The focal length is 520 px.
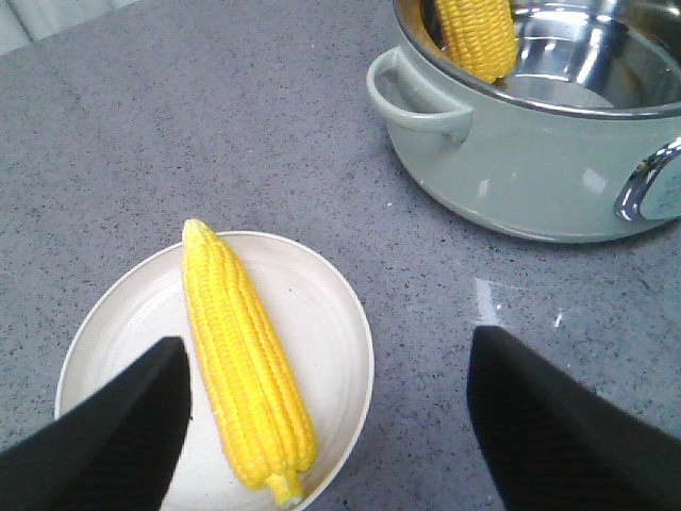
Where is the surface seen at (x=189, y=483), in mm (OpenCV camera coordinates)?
(-83, 148, 310)

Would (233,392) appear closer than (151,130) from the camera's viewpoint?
Yes

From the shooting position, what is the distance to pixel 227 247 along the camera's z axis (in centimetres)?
35.9

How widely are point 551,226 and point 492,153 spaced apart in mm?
65

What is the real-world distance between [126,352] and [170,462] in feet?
0.886

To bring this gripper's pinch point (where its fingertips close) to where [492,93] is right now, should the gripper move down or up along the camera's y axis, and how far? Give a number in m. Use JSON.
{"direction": "up", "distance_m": 0.104}

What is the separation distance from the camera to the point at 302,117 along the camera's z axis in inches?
19.01

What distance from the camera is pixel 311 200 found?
42.7cm

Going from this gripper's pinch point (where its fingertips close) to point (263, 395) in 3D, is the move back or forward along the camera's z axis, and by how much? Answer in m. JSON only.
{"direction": "forward", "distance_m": 0.170}

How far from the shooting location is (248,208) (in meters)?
0.429

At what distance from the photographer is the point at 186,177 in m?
0.455

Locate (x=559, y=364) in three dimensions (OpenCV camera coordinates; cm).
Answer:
(14.3, 8.4, 33.4)

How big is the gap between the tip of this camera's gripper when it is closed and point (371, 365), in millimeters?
205

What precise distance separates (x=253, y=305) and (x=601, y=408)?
0.263 metres

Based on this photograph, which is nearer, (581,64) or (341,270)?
(341,270)

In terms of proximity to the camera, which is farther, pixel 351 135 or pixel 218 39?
pixel 218 39

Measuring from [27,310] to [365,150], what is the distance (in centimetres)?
29.2

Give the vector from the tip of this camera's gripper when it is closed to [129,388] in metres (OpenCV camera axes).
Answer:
(-0.036, -0.003, -0.028)

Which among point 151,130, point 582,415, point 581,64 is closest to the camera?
point 582,415

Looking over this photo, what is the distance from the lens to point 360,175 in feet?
1.434

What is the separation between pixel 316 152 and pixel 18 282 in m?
0.258

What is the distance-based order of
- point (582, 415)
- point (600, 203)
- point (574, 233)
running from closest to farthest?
point (582, 415) < point (600, 203) < point (574, 233)

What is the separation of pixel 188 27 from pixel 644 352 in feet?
1.723

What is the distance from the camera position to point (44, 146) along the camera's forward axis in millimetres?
494

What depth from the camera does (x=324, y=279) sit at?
362 mm

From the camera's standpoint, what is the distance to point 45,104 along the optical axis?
20.77 inches

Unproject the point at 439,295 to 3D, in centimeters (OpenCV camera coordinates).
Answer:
(7.6, 4.5, 36.8)
